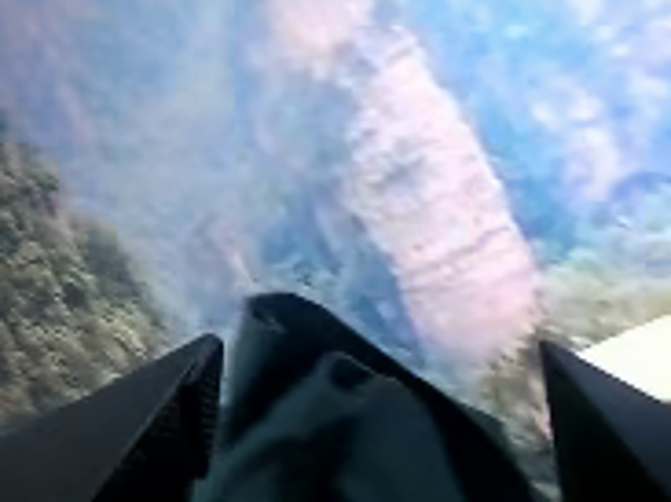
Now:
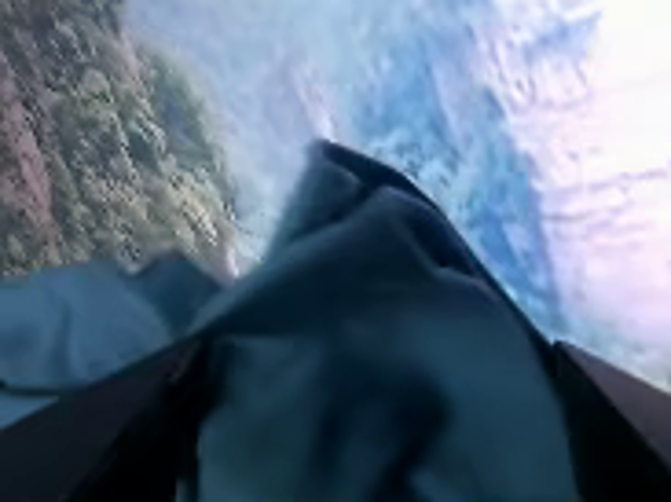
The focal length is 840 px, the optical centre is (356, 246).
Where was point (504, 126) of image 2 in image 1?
[368, 237]
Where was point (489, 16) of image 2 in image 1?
[351, 168]
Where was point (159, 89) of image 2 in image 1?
[92, 249]
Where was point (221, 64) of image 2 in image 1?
[150, 227]
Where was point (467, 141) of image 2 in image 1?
[344, 252]
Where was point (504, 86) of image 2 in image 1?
[365, 211]
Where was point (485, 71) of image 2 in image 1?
[351, 204]
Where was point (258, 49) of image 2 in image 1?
[180, 212]
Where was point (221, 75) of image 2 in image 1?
[150, 235]
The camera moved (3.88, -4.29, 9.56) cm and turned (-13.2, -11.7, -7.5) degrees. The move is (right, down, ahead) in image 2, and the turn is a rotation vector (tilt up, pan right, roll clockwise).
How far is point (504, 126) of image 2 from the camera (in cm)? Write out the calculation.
Match in image 1: (368, 237)
Lens distortion: small
Corrected for the turn = (368, 237) rotated by (13.2, 11.7, 7.5) degrees = (560, 50)
Disparity in y = 50 - 126 = -76 px
Pixels from centre = 50 - 246 = -196 px
Depth = (focal length * move down - pixels from centre * move ahead) / disparity = (840 * (-4.29) - (-196) * 9.56) / (-76) = (-3603.6 - (-1873.76)) / (-76) = -1729.84 / (-76) = 22.8 cm
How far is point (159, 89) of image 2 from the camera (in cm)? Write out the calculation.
Match in image 1: (92, 249)
Lens distortion: small
Corrected for the turn = (92, 249) rotated by (13.2, 11.7, 7.5) degrees = (281, 33)
Disparity in x = 281 - 159 = 122 px
Pixels from centre = 281 - 356 = -75 px
Depth = (focal length * move right - pixels from centre * move ahead) / disparity = (840 * 3.88 - (-75) * 9.56) / 122 = (3259.2 - (-717)) / 122 = 3976.2 / 122 = 32.6 cm
